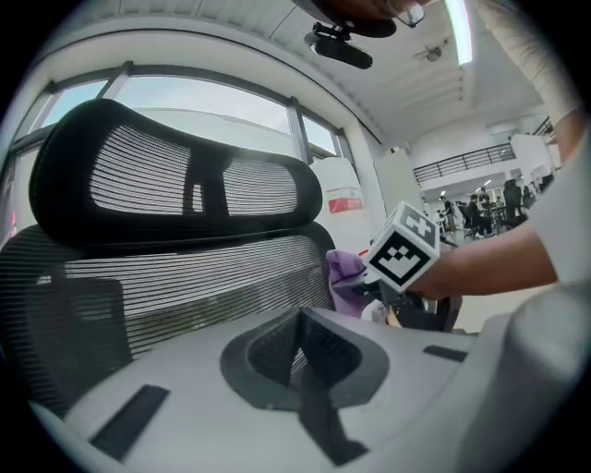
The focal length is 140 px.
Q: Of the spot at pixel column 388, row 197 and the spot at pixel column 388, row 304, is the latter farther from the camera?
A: no
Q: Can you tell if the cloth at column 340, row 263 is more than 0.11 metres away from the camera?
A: yes
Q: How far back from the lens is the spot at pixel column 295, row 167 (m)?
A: roughly 0.252 metres
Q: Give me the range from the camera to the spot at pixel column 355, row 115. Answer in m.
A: roughly 1.551 metres
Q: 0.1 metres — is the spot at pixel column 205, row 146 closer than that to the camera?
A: no
